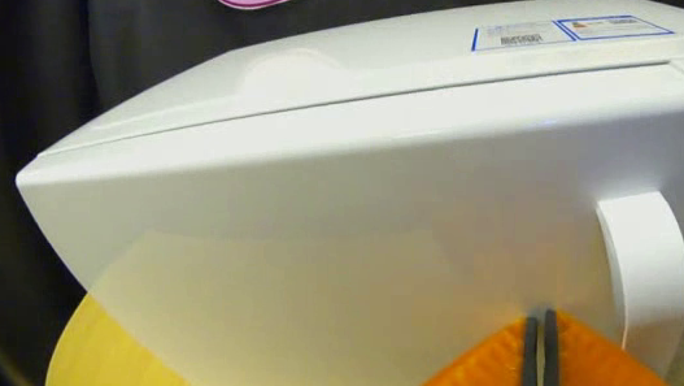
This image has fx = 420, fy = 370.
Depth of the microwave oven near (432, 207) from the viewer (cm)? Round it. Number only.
11
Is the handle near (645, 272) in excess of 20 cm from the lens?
No.
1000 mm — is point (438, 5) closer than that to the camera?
Yes.
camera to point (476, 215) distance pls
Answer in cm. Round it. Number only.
11
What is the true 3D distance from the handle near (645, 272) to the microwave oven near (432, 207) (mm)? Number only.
63
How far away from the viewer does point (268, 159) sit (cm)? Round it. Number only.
12
